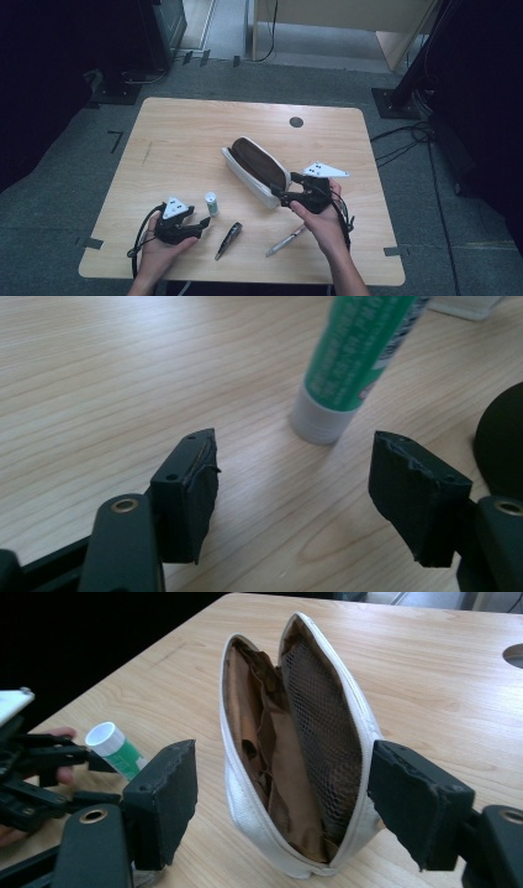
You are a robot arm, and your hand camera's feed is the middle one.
- distance camera to the upright glue stick at (353,350): 0.087 m
- the surface at (326,442) depth (from camera): 0.129 m
- sensor-to-surface at (484,462) distance: 0.131 m
- the surface at (21,529) camera depth: 0.098 m
- spatial distance the upright glue stick at (353,350) to the surface at (21,529): 0.123 m
- dist the surface at (484,462) to the surface at (420,344): 0.082 m
- depth to the surface at (377,445): 0.091 m
